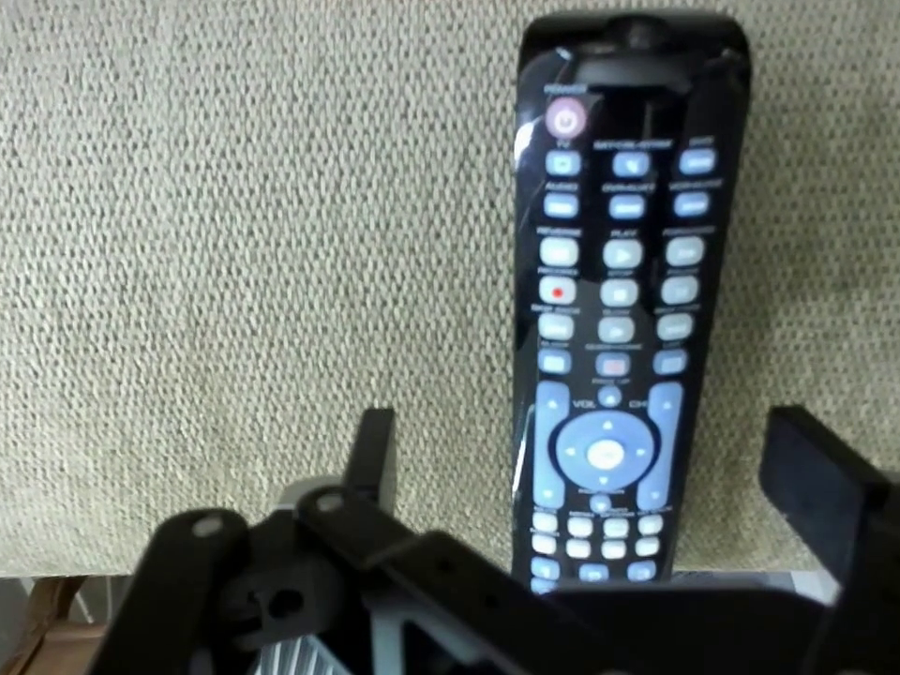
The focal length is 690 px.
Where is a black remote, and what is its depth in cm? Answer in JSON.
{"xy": [634, 78], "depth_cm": 13.0}
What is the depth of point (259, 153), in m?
0.188
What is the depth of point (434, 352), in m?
0.198
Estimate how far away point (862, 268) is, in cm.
18.3
